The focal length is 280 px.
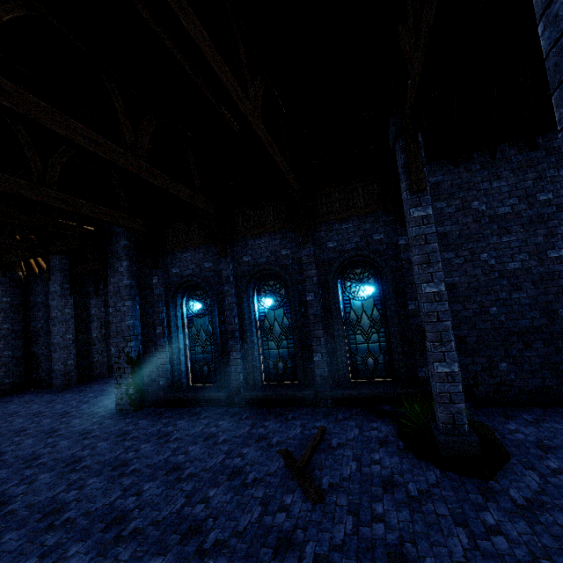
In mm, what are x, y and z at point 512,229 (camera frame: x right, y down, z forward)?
(6313, -1431, 7695)

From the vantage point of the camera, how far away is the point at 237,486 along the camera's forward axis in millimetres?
5418

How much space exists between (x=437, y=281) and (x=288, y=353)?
5613 mm

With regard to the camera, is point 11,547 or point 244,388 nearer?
point 11,547

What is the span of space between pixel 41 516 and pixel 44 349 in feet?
49.8

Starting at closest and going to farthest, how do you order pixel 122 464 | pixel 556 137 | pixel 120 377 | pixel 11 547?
1. pixel 11 547
2. pixel 122 464
3. pixel 556 137
4. pixel 120 377

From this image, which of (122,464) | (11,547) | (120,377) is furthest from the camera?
(120,377)

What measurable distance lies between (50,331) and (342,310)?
689 inches

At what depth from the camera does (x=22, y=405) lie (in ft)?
43.4

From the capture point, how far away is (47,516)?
202 inches

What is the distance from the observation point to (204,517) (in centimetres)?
468

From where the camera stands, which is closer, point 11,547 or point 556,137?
point 11,547

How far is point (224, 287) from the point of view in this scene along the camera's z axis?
33.1 ft

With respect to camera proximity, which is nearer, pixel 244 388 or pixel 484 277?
pixel 484 277

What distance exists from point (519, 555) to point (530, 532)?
486 millimetres

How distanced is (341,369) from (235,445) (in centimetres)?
365

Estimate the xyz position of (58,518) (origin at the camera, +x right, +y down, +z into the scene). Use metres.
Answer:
(-4.00, 4.25, 5.05)

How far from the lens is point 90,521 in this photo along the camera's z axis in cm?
489

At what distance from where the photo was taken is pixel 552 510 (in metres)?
4.05

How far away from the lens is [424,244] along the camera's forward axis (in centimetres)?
576

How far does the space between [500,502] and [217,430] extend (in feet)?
21.2

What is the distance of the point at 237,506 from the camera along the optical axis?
16.0ft

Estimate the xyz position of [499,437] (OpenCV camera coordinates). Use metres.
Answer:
(4.72, 3.38, 6.10)
